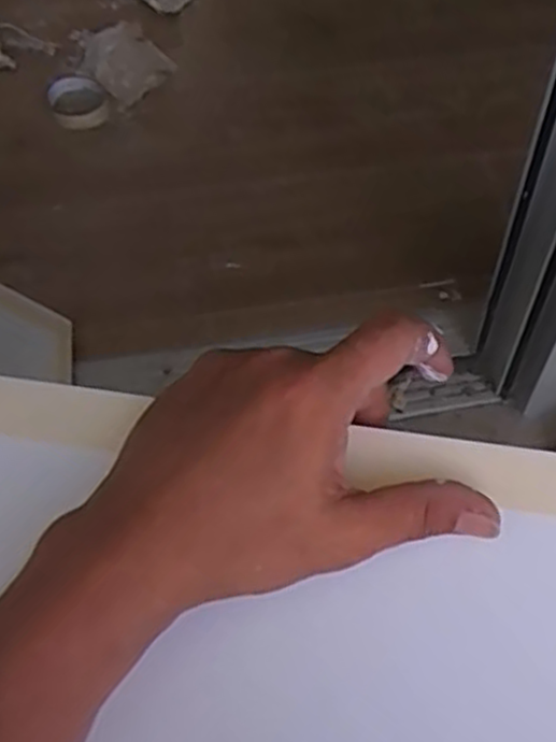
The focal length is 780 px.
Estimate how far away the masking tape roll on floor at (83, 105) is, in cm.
105.7
